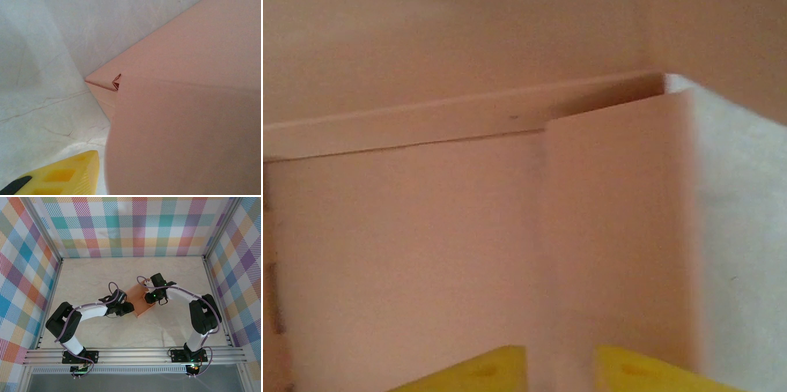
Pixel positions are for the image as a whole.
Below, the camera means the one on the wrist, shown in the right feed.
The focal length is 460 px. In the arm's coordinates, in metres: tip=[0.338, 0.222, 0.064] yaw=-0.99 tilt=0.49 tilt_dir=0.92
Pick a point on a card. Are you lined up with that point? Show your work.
Card: pixel (419, 255)
Where the gripper would land: (587, 309)
Gap right in the image ≈ -0.058 m
Gap up in the image ≈ 0.016 m
Image right, in the arm's axes = (cos(yaw), sin(yaw)) = (cos(-0.99), sin(-0.99)) = (0.549, -0.836)
Image up, in the arm's axes = (-sin(yaw), cos(yaw)) = (0.836, 0.549)
Move = gap right × image right + gap up × image up = -0.058 × (0.549, -0.836) + 0.016 × (0.836, 0.549) = (-0.018, 0.057) m
New position = tip + move = (0.338, 0.222) + (-0.018, 0.057) = (0.320, 0.279) m
Length of the move = √((-0.018)² + 0.057²) = 0.060 m
Lined up (within 0.02 m)? 0.060 ≥ 0.02, so no
